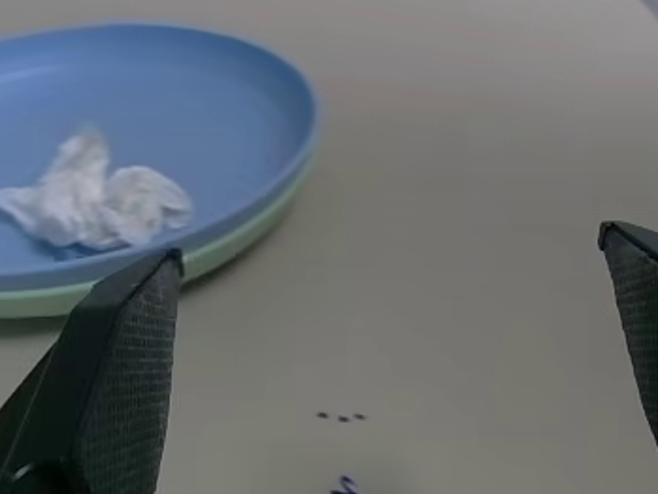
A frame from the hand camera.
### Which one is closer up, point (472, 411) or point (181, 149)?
Point (472, 411).

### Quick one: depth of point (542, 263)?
11.2 inches.

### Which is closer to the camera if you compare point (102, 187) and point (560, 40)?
Point (102, 187).

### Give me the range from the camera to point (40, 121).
13.0 inches.

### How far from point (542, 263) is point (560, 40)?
8.8 inches.

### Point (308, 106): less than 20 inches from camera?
Yes.

